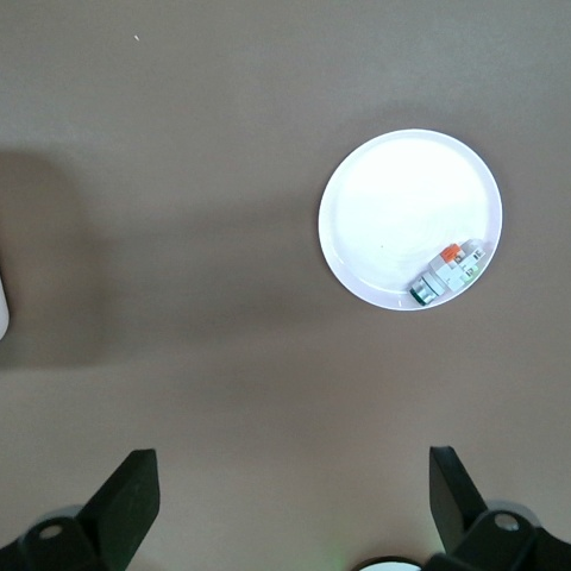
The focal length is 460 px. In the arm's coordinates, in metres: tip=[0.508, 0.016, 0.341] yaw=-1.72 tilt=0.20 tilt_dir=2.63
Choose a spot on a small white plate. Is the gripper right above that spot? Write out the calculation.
Small white plate: at (412, 193)
Spot straight below the gripper: (334, 247)
Gap right in the picture ≈ 0.079 m
Gap up in the picture ≈ 0.056 m
Picture right, in the arm's axes = (cos(yaw), sin(yaw)) = (cos(-1.72), sin(-1.72)) = (-0.149, -0.989)
Picture up, in the arm's axes = (-sin(yaw), cos(yaw)) = (0.989, -0.149)
Move = gap right * picture right + gap up * picture up = 0.079 * (-0.149, -0.989) + 0.056 * (0.989, -0.149) = (0.044, -0.086) m
New position = tip + move = (0.508, 0.016) + (0.044, -0.086) = (0.552, -0.070) m
Length of the move = sqrt(0.044^2 + (-0.086)^2) = 0.097 m
Lined up (within 0.02 m)? 0.097 >= 0.02, so no
